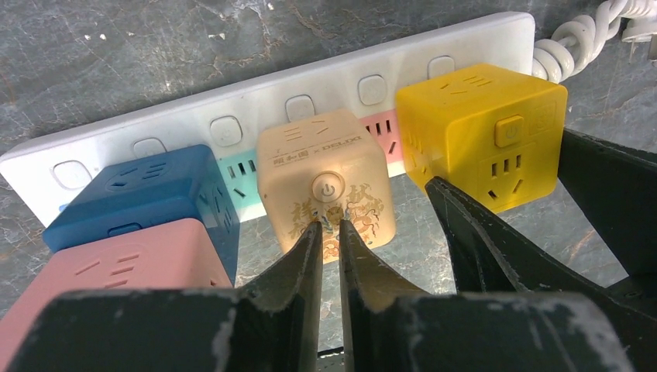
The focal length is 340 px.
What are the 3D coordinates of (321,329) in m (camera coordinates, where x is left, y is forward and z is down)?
(0.012, 0.313, 0.133)

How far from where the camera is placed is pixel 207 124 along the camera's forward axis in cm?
17.8

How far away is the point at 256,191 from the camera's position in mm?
201

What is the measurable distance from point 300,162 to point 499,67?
122 millimetres

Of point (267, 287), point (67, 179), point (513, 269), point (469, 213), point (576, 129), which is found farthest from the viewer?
point (576, 129)

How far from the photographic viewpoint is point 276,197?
13.9 centimetres

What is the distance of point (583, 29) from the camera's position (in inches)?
8.09

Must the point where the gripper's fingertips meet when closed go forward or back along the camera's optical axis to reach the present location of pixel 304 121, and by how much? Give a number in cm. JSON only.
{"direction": "forward", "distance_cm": 2.8}

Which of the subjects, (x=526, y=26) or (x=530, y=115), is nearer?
(x=530, y=115)

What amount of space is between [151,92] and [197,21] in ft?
0.16

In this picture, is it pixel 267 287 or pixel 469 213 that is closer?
pixel 267 287

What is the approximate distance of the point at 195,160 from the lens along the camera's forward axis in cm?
16.0

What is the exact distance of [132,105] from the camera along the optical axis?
19.3cm

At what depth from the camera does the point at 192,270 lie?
11.1cm

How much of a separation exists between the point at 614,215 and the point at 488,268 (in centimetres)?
7.5

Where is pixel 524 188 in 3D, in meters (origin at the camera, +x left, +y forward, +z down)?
(-0.096, 0.167, 0.001)

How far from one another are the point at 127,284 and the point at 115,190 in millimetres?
58

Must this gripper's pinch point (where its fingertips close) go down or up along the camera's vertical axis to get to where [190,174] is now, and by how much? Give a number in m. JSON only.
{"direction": "up", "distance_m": 0.024}

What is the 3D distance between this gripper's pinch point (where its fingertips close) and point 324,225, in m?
0.003

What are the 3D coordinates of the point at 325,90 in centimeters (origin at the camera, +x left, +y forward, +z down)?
(0.5, 18.3, -5.3)

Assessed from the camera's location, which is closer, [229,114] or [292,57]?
[229,114]

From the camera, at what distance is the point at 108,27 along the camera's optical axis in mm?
174

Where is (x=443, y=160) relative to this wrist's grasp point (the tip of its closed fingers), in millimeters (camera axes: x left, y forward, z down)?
(-52, 3, -31)

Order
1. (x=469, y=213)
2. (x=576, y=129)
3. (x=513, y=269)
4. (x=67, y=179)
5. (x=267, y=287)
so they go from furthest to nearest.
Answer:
(x=576, y=129)
(x=67, y=179)
(x=469, y=213)
(x=513, y=269)
(x=267, y=287)

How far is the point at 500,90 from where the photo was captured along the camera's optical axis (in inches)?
6.07

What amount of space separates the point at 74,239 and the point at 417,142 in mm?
158
